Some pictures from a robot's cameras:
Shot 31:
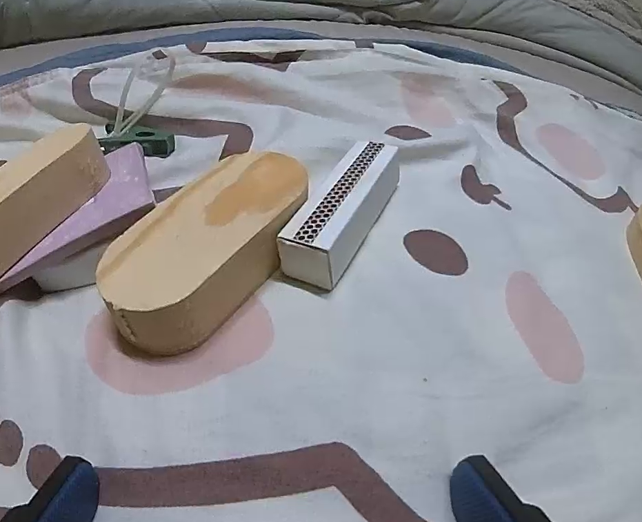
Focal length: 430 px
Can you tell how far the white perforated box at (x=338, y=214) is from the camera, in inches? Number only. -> 5.6
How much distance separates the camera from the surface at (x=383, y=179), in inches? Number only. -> 6.4
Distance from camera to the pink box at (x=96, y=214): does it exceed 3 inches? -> Yep
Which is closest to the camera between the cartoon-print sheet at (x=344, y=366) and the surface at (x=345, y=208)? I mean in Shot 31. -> cartoon-print sheet at (x=344, y=366)
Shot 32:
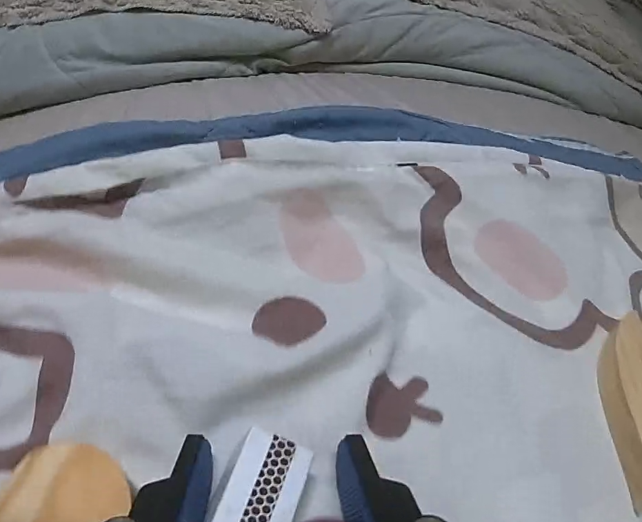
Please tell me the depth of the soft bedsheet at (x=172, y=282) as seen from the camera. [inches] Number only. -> 5.7
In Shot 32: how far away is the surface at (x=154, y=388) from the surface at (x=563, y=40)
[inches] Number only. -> 30.6
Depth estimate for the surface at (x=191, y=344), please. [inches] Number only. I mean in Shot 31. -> 4.7
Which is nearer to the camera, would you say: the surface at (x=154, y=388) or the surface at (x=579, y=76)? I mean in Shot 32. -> surface at (x=154, y=388)
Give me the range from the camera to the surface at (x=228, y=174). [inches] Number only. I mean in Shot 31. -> 5.9
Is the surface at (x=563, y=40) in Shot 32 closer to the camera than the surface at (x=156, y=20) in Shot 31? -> Nope
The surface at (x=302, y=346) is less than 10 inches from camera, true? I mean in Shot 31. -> Yep
